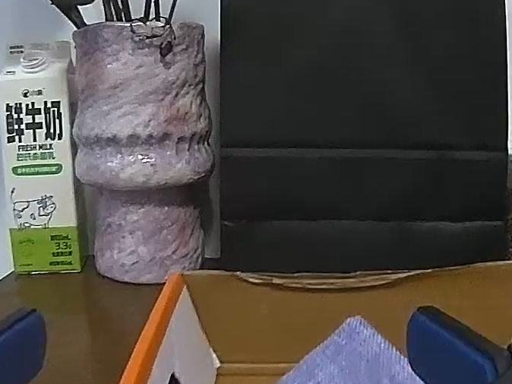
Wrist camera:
the on-screen vertical direction for getting the cardboard box located at (216,340) to the milk carton located at (43,226) is up
Left/right direction to push the milk carton located at (43,226) to the cardboard box located at (216,340): right.
Against the milk carton located at (43,226), in depth from the camera, the cardboard box located at (216,340) is closer.
